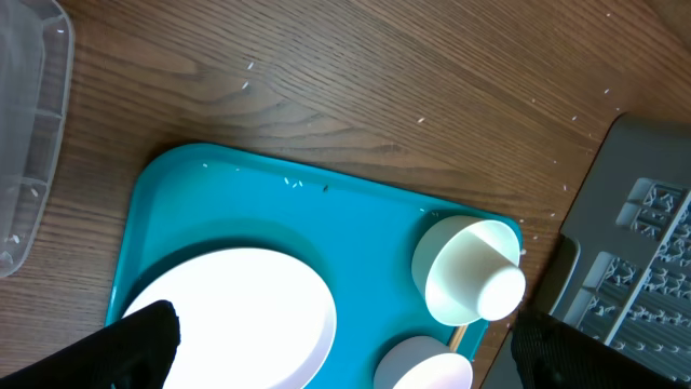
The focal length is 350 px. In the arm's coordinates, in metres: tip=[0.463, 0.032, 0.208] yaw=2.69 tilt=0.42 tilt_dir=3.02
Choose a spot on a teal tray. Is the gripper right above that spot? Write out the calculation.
Teal tray: at (221, 198)
Spot straight below the gripper: (243, 161)
Error right in the picture ~ -0.018 m
Error up in the picture ~ -0.031 m
Picture right, in the arm's axes = (cos(yaw), sin(yaw)) = (cos(2.69), sin(2.69)) = (-0.900, 0.436)
Picture up, in the arm's axes = (-sin(yaw), cos(yaw)) = (-0.436, -0.900)
Move = error right * picture right + error up * picture up = -0.018 * (-0.900, 0.436) + (-0.031) * (-0.436, -0.900) = (0.030, 0.020) m
New position = tip + move = (0.463, 0.032) + (0.030, 0.020) = (0.493, 0.052) m
Distance to move = sqrt(0.030**2 + 0.020**2) = 0.036 m
Lined up (within 0.02 m)? 0.036 >= 0.02, so no
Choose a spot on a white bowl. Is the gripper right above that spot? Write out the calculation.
White bowl: at (421, 365)
Spot straight below the gripper: (243, 161)
Error right in the picture ~ 0.162 m
Error up in the picture ~ -0.229 m
Picture right, in the arm's axes = (cos(yaw), sin(yaw)) = (cos(2.69), sin(2.69)) = (-0.900, 0.436)
Picture up, in the arm's axes = (-sin(yaw), cos(yaw)) = (-0.436, -0.900)
Move = error right * picture right + error up * picture up = 0.162 * (-0.900, 0.436) + (-0.229) * (-0.436, -0.900) = (-0.046, 0.277) m
New position = tip + move = (0.463, 0.032) + (-0.046, 0.277) = (0.417, 0.309) m
Distance to move = sqrt((-0.046)**2 + 0.277**2) = 0.281 m
Lined up (within 0.02 m)? 0.281 >= 0.02, so no
